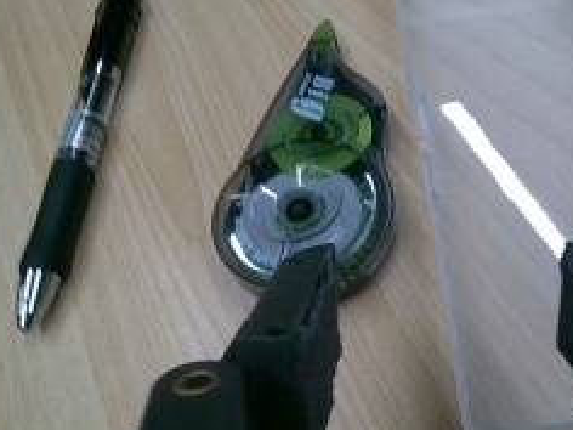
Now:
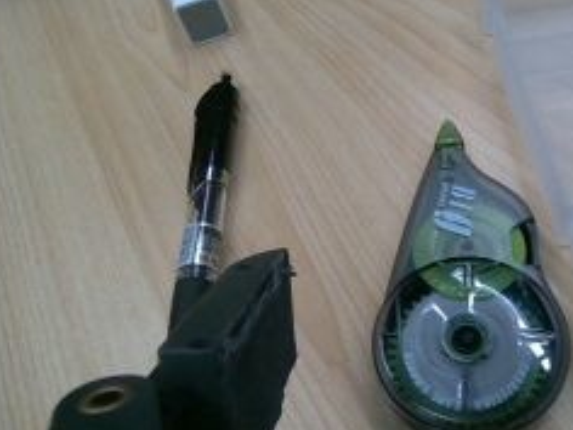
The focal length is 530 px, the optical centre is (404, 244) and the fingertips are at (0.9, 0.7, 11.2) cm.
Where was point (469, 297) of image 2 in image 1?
[306, 174]
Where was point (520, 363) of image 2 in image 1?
[345, 230]
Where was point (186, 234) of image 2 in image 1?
[68, 119]
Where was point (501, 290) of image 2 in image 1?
[341, 168]
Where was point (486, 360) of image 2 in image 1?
[314, 227]
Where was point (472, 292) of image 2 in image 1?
[311, 170]
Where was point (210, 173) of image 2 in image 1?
[99, 67]
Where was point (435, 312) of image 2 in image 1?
[276, 185]
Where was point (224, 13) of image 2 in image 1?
out of view
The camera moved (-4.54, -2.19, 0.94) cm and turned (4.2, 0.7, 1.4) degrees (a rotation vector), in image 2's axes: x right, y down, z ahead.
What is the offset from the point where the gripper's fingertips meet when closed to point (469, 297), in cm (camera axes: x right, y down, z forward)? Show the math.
Match in image 1: (306, 174)
Lens distortion: small
Without the rotation = (306, 174) rotated by (-4.2, -0.7, -1.4) degrees = (299, 216)
Disparity in x = 299 - 469 = -170 px
Pixels from centre = 299 - 404 = -105 px
Depth = (focal length × move right - pixels from centre × move ahead) / disparity = (530 × (-4.54) - (-105) × 0.94) / (-170) = (-2406.2 - (-98.7)) / (-170) = -2307.5 / (-170) = 13.6 cm
Right of the camera = (x - centre x) × depth / focal length = (469 - 404) × 13.6 / 530 = 1.7 cm
Down from the camera = (y - centre y) × depth / focal length = (297 - 244) × 13.6 / 530 = 1.4 cm
From the fingertips = (right, down, depth) - fingertips = (1.7, 1.4, 13.6) - (0.9, 0.7, 11.2) = (0.8, 0.7, 2.4) cm
Between the fingers? no
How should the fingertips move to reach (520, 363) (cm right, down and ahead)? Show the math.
Match in image 1: (345, 230)
Lens distortion: small
Without the rotation = (345, 230) rotated by (-4.2, -0.7, -1.4) degrees = (339, 270)
Disparity in x = 339 - 520 = -181 px
Pixels from centre = 339 - 404 = -65 px
Depth = (focal length × move right - pixels from centre × move ahead) / disparity = (530 × (-4.54) - (-65) × 0.94) / (-181) = (-2406.2 - (-61.1)) / (-181) = -2345.1 / (-181) = 13.0 cm
Right of the camera = (x - centre x) × depth / focal length = (520 - 404) × 13.0 / 530 = 2.8 cm
Down from the camera = (y - centre y) × depth / focal length = (363 - 244) × 13.0 / 530 = 2.9 cm
From the fingertips = (right, down, depth) - fingertips = (2.8, 2.9, 13.0) - (0.9, 0.7, 11.2) = (1.9, 2.2, 1.8) cm
Between the fingers? no
